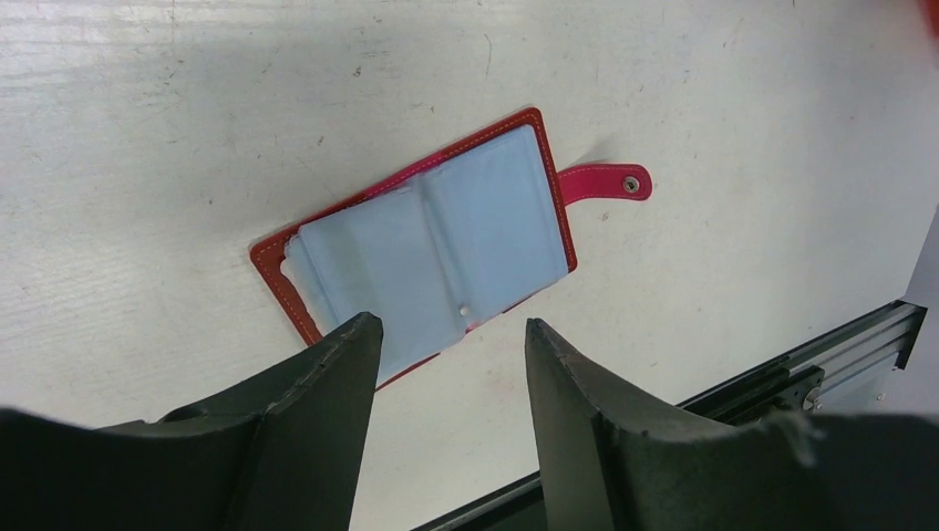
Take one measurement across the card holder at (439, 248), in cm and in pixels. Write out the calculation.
True size ≈ 18.2 cm
Edge pixels: (297, 326), (590, 165)
Apparent size = √((590 − 297)² + (326 − 165)²) = 334 px
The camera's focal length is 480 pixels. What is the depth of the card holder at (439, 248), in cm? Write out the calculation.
Depth = focal length × true size ÷ apparent size = 480 × 18.2 ÷ 334 = 26.2 cm
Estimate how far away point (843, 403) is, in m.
0.60
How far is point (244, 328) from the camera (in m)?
0.23
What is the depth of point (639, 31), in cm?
26.6
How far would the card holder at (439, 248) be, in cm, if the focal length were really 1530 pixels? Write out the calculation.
Depth = focal length × true size ÷ apparent size = 1530 × 18.2 ÷ 334 = 83.4 cm
